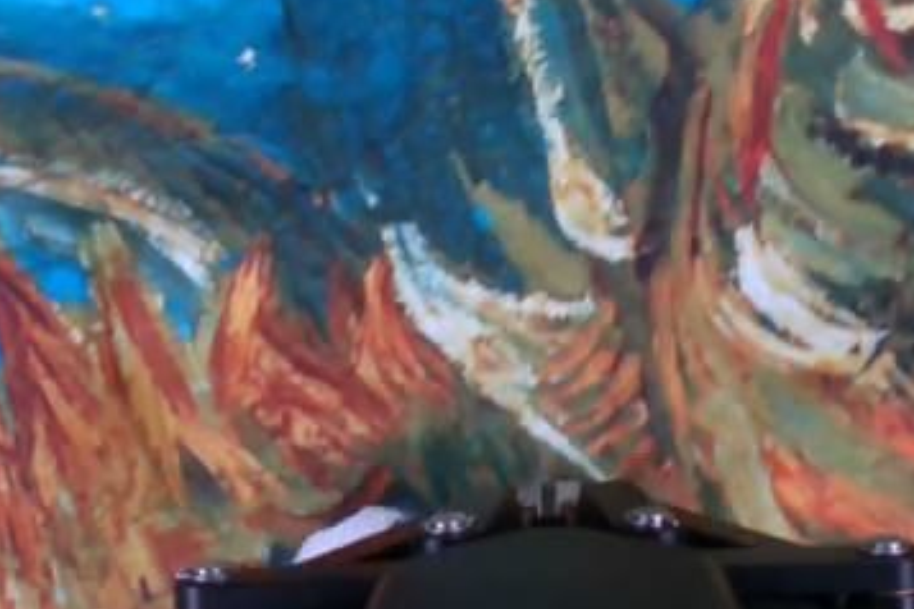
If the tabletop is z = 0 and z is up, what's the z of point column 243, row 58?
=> Approximately 0 mm.
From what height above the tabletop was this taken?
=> Approximately 278 mm.
